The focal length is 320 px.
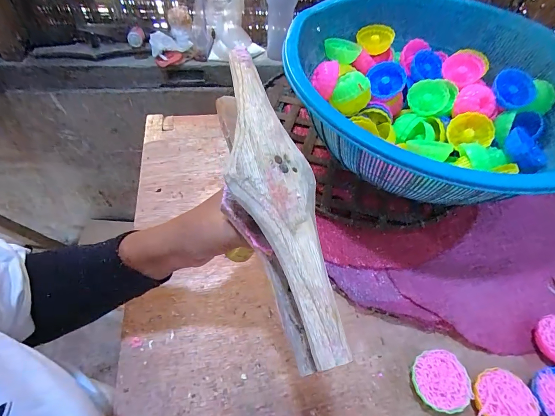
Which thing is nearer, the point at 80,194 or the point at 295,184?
the point at 295,184

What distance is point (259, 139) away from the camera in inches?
9.84

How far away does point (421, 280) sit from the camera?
1.399ft

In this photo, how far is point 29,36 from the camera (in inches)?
29.24

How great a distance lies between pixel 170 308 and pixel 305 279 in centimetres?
26.3

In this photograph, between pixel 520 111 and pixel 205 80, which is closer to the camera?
pixel 520 111

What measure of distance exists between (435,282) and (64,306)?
1.442 feet

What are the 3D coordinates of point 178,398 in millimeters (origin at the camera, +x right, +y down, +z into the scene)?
(-108, 207, 351)

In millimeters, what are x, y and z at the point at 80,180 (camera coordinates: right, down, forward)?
(-656, -90, 1076)

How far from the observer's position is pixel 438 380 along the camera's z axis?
0.349m

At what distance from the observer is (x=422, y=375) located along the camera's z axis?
13.93 inches

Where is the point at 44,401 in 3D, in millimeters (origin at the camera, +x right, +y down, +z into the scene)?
(-162, 135, 225)

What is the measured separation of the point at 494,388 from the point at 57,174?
120.6 cm

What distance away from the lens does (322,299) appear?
0.657 ft

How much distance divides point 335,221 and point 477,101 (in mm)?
272

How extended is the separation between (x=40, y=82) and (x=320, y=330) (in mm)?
927

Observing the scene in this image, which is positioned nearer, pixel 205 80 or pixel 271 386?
pixel 271 386

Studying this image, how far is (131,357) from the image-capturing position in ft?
1.209

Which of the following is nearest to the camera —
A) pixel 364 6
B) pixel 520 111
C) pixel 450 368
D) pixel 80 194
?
pixel 450 368

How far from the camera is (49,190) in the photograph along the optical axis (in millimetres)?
1078

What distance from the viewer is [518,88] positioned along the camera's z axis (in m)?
0.478

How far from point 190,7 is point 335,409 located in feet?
2.832

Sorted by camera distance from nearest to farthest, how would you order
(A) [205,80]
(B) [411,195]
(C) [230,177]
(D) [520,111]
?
(C) [230,177] < (B) [411,195] < (D) [520,111] < (A) [205,80]
